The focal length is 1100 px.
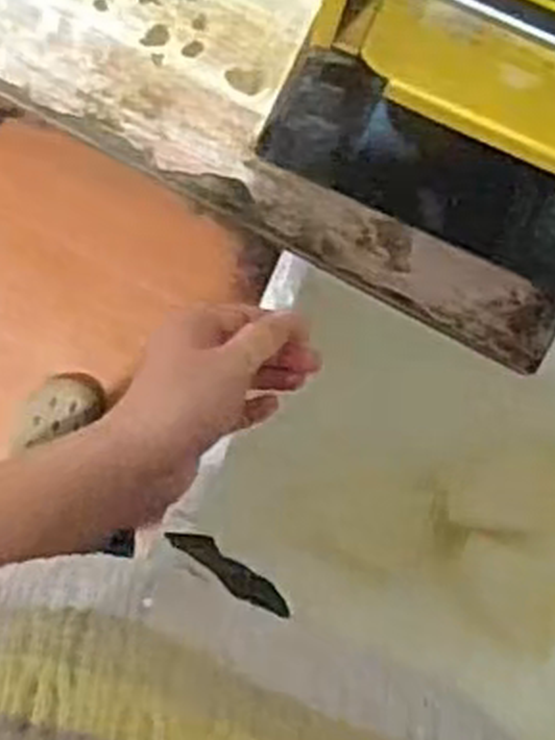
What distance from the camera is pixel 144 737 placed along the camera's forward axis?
283mm

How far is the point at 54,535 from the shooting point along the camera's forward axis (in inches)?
18.79

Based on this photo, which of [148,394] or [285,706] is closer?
[285,706]

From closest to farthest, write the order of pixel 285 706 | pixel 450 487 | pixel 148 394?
pixel 285 706
pixel 148 394
pixel 450 487

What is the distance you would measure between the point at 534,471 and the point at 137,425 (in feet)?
1.568

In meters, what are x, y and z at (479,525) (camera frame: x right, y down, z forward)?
(0.158, 0.122, 0.898)

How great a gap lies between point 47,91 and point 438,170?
258 millimetres

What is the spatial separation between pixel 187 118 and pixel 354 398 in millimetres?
287

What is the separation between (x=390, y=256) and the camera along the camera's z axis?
0.717m

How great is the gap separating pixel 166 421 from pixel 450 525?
0.459m

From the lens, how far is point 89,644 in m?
0.304

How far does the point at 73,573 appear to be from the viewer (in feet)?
1.082

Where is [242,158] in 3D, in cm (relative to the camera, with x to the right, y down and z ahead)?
(-2.3, -13.6, 70.4)

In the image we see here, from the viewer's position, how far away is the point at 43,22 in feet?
2.329

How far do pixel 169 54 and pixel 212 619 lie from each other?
18.73 inches

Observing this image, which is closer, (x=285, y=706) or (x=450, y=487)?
(x=285, y=706)

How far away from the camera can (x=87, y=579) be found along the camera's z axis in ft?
1.073

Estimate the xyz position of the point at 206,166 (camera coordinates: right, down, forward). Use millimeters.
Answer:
(-46, -131, 702)

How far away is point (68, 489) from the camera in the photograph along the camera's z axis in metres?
0.474

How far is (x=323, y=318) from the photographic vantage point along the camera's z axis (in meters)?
0.880

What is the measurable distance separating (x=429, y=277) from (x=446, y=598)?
31.2 cm

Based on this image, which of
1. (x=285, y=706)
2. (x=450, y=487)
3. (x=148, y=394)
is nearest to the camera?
(x=285, y=706)
